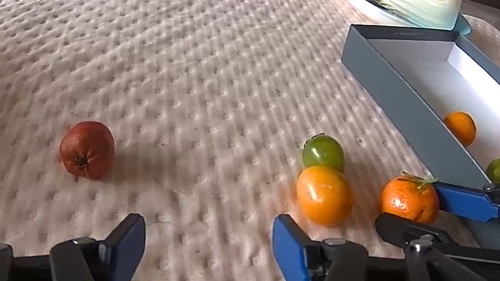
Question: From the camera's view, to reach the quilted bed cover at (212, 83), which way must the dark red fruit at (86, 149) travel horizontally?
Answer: right

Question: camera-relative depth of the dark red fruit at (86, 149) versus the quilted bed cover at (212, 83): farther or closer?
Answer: closer

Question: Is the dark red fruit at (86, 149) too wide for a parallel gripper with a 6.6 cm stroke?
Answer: Nope.

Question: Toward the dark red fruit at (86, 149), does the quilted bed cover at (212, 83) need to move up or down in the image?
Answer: down

